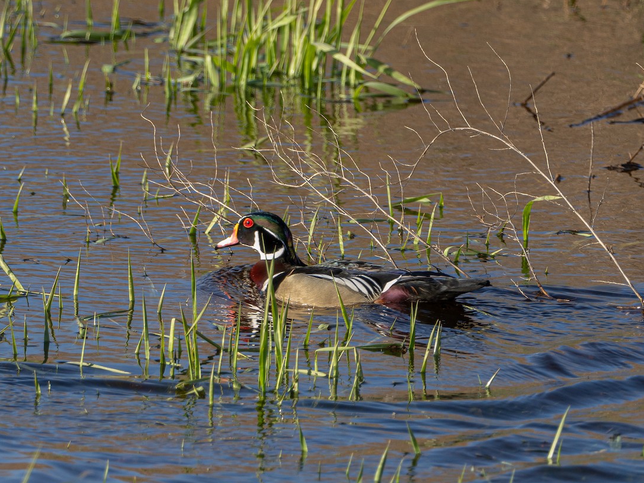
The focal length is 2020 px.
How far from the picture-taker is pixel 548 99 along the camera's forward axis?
88.1ft

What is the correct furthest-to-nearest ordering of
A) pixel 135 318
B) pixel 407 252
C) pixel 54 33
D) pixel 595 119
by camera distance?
pixel 54 33 → pixel 595 119 → pixel 407 252 → pixel 135 318

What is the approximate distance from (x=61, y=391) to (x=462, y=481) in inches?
105

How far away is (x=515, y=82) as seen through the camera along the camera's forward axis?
27.7 metres

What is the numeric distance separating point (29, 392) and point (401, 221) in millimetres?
6860

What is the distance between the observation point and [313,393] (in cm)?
1088

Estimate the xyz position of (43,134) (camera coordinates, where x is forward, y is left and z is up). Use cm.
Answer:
(2260, 311, 120)

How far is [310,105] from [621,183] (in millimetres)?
6392

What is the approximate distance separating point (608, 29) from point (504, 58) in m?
5.23

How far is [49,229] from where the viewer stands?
17.2 m

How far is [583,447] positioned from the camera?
9740 mm

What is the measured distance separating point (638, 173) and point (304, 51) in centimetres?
608

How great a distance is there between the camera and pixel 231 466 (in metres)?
9.21

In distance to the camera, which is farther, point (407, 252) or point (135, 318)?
point (407, 252)

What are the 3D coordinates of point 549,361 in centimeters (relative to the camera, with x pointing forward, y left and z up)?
(1228, -138, -73)

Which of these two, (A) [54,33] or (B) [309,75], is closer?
(B) [309,75]

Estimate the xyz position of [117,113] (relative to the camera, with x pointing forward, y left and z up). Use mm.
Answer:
(24364, 2464, 1542)

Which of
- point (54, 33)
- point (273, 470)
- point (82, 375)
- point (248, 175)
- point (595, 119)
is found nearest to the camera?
point (273, 470)

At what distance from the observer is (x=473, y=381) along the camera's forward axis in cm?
1157

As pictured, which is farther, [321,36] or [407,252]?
[321,36]

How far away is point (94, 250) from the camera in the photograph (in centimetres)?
1640

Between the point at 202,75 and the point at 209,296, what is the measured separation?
13.7 m

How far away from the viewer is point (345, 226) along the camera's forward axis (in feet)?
60.3
